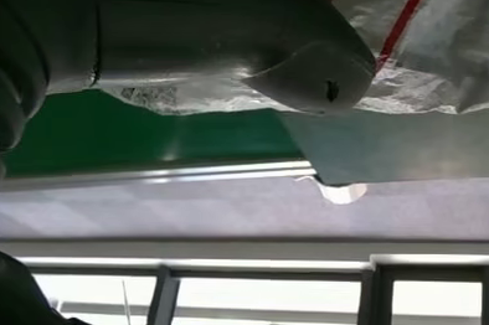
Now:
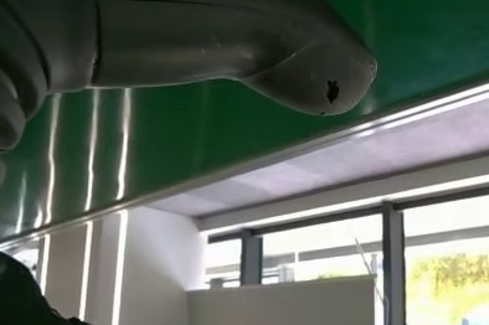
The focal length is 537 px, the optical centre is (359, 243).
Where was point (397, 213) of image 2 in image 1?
[173, 281]
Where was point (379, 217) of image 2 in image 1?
[153, 280]
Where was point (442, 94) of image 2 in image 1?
[129, 167]
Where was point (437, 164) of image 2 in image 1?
[222, 240]
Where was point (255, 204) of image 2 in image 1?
[19, 239]
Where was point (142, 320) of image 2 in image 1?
out of view
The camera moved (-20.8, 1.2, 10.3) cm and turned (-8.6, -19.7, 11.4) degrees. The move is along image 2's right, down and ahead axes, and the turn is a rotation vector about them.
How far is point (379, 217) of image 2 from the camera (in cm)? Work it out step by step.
In image 1: (153, 280)
Lens distortion: small
Corrected for the turn = (153, 280) rotated by (8.6, 19.7, -11.4) degrees = (349, 219)
Disparity in x = 349 - 379 = -30 px
Pixels from centre = 349 - 359 = -10 px
Depth = (focal length * move right - pixels from centre * move ahead) / disparity = (537 * (-20.8) - (-10) * 10.3) / (-30) = (-11169.6 - (-103)) / (-30) = -11066.6 / (-30) = 368.9 cm
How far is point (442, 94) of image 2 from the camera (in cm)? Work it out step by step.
In image 1: (129, 167)
Lens distortion: small
Corrected for the turn = (129, 167) rotated by (8.6, 19.7, -11.4) degrees = (305, 119)
Disparity in x = 305 - 442 = -137 px
Pixels from centre = 305 - 359 = -54 px
Depth = (focal length * move right - pixels from centre * move ahead) / disparity = (537 * (-20.8) - (-54) * 10.3) / (-137) = (-11169.6 - (-556.2)) / (-137) = -10613.4 / (-137) = 77.5 cm
